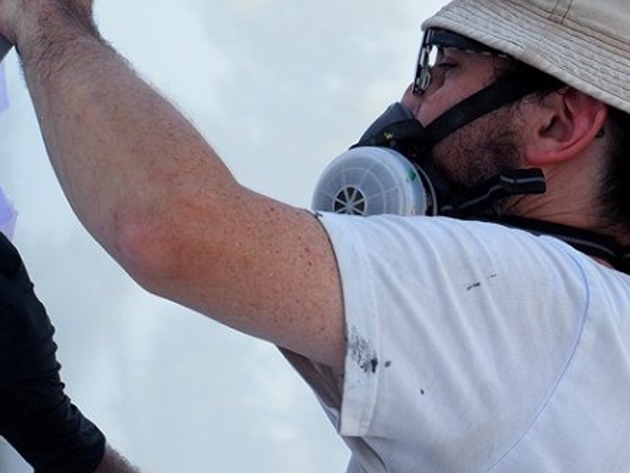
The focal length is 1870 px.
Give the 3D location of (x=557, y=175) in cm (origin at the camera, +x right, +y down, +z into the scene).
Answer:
(27, -7, 209)

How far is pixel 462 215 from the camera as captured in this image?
6.89 ft

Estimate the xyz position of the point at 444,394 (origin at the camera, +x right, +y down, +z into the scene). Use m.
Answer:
(0.12, 0.15, 1.79)

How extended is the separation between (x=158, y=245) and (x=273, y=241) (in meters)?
0.11

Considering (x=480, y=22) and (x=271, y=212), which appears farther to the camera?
(x=480, y=22)

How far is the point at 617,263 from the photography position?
2.12m

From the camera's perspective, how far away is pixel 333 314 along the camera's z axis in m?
1.73

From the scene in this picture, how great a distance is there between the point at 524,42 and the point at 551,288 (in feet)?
1.01

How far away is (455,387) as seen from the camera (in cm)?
179

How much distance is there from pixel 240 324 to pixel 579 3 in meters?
0.58

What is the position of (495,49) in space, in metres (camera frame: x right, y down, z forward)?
(0.20, -0.21, 2.05)

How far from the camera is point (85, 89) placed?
1759mm

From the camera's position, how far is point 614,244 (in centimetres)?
211

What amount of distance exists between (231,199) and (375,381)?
0.73ft

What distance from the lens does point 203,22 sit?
2.63m

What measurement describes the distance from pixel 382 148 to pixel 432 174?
7 centimetres

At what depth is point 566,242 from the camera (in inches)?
79.6

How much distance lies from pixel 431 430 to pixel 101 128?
42 centimetres

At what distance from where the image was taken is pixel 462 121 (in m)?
2.09
